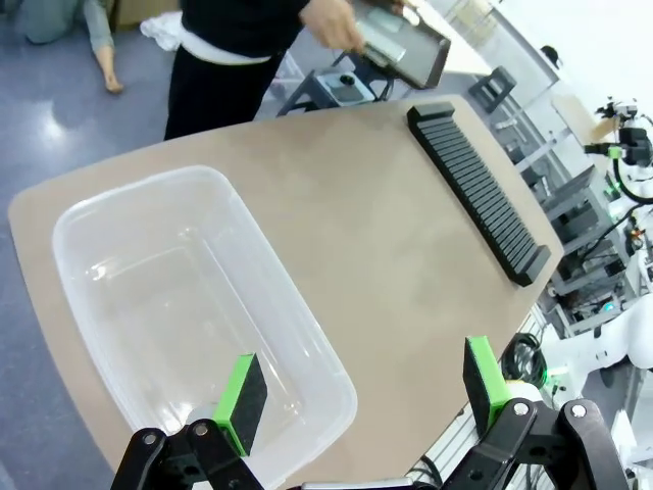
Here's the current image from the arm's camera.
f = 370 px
The camera's distance to the surface at column 595, row 82 comes out to 109.5 inches.
The camera sees the box located at column 195, row 317 at a depth of 16.8 inches.
The surface at column 145, row 354 lies at roughly 14.9 inches from the camera.
The distance between the lens and the surface at column 85, row 459 is 35.7 inches.
